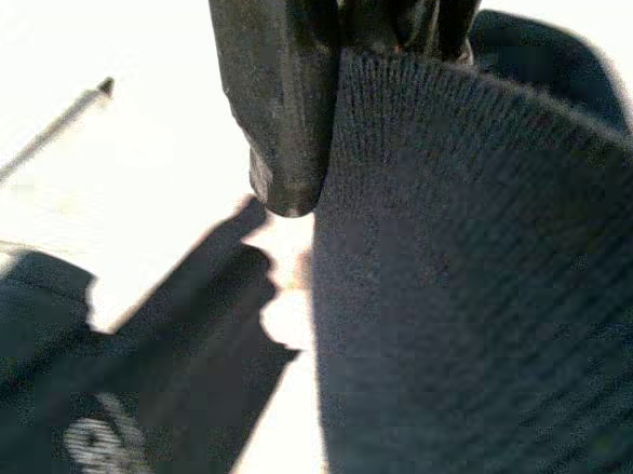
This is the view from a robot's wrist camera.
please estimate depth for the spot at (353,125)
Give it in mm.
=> About 64 millimeters from the camera.
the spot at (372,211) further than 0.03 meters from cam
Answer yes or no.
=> Yes.
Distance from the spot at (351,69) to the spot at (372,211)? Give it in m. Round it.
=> Roughly 0.02 meters in a straight line.
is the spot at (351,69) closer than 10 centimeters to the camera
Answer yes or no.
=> Yes.
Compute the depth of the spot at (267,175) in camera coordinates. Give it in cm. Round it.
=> The camera is 7 centimeters from the spot at (267,175).
